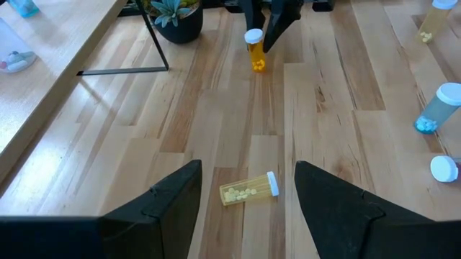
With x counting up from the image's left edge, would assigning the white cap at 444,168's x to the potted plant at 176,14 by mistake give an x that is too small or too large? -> Too large
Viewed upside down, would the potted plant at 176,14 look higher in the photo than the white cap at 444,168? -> No
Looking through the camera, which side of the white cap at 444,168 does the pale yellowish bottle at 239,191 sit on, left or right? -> Left
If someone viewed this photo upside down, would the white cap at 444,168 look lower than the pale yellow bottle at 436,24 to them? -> No
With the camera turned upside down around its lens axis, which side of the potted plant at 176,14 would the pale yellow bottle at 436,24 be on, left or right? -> Left
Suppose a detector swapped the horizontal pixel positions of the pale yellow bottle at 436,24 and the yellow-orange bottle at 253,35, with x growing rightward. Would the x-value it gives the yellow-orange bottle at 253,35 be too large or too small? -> Too large
